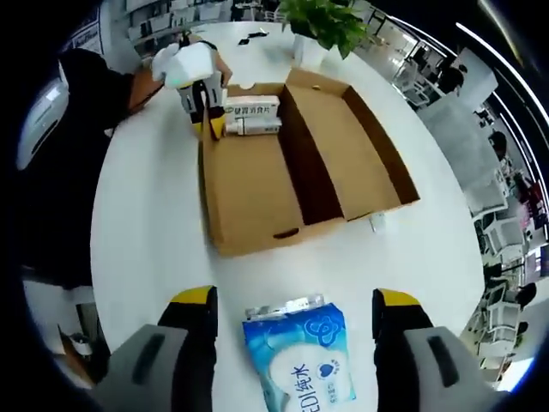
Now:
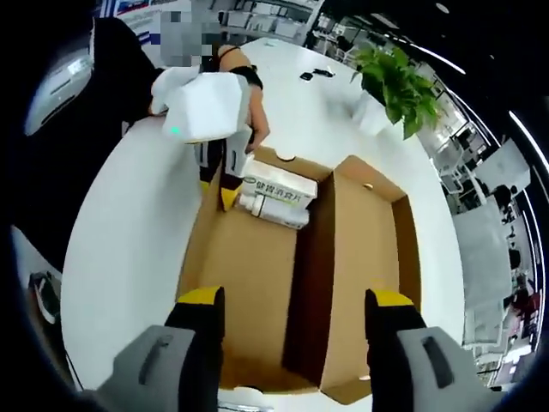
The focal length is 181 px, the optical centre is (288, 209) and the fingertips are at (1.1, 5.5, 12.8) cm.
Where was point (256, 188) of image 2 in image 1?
[235, 115]
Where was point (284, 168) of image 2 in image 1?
[250, 94]
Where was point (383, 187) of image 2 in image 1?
[329, 85]
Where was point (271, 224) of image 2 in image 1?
[256, 137]
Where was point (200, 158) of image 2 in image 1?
[188, 107]
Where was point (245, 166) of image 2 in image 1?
[223, 98]
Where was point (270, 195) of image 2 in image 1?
[247, 116]
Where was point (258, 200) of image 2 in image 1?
[239, 122]
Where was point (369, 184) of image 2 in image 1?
[316, 86]
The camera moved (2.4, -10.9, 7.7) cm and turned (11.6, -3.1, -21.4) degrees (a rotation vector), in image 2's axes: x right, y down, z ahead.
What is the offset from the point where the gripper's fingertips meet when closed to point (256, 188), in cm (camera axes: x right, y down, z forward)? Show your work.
In image 1: (235, 115)
Lens distortion: too large to triangulate
Estimated depth ≈ 26.2 cm
Right of the camera ≈ -4.8 cm
Down from the camera ≈ -3.2 cm
From the fingertips = (right, down, depth) − fingertips = (-4.8, -3.2, 26.2) − (1.1, 5.5, 12.8) = (-5.9, -8.7, 13.4) cm
Between the fingers? no
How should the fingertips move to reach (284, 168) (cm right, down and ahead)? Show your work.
In image 1: (250, 94)
Lens distortion: too large to triangulate
Estimated depth ≈ 26.1 cm
Right of the camera ≈ -0.6 cm
Down from the camera ≈ -6.1 cm
From the fingertips = (right, down, depth) − fingertips = (-0.6, -6.1, 26.1) − (1.1, 5.5, 12.8) = (-1.7, -11.6, 13.3) cm
Between the fingers? no
